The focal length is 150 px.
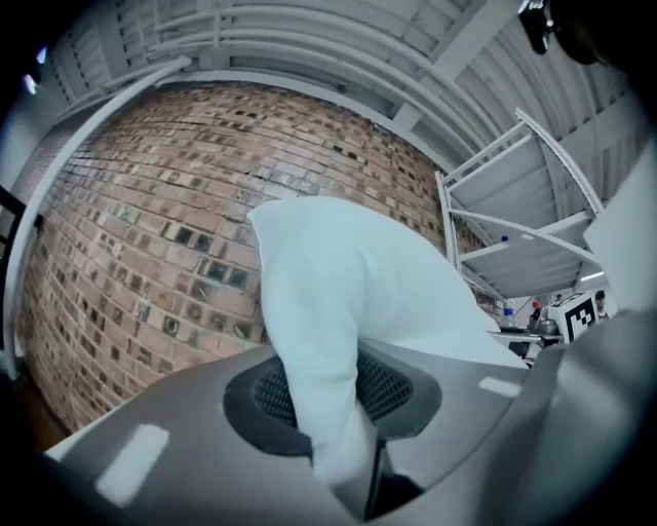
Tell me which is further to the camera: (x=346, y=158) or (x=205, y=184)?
(x=346, y=158)

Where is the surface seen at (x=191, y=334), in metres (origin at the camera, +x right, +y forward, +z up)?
(-0.347, 0.298, -0.183)

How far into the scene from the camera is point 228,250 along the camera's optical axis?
38.5cm

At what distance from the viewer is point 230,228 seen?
1.314ft

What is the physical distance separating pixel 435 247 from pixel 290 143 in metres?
0.812

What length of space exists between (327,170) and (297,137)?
234 mm

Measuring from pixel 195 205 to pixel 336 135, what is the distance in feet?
2.342

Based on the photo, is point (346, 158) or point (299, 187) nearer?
point (299, 187)

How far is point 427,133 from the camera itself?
3.503 ft

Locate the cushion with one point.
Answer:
[340, 288]

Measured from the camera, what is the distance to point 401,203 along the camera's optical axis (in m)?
0.657

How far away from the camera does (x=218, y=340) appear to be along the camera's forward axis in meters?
0.318

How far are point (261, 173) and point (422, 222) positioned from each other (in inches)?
28.74

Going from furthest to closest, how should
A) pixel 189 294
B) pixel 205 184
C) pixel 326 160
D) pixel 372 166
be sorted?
1. pixel 372 166
2. pixel 326 160
3. pixel 205 184
4. pixel 189 294

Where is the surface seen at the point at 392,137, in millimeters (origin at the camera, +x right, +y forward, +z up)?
(444, 846, 863)

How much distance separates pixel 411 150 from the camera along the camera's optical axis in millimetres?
875

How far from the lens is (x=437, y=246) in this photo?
667 mm

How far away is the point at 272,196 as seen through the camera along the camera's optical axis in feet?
1.534
